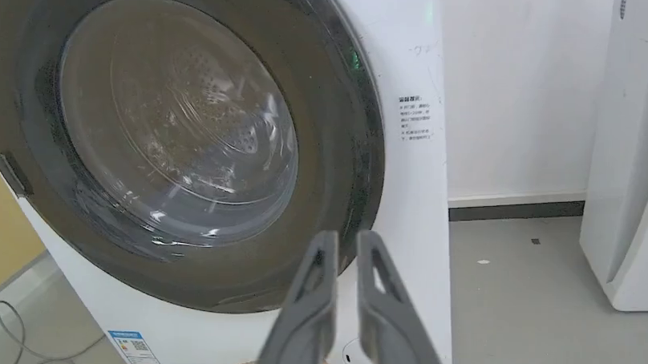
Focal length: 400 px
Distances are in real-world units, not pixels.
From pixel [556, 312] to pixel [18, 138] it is 89.4 cm.
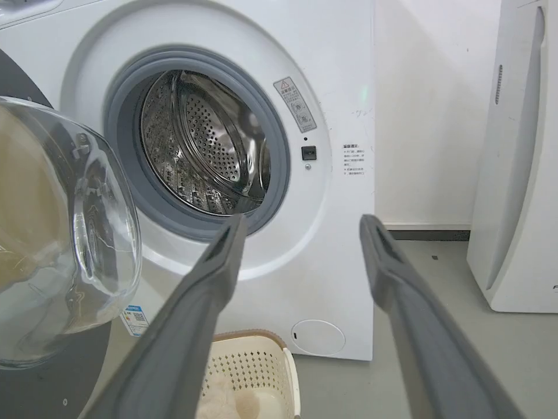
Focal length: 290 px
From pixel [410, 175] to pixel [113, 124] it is 80.7 cm.
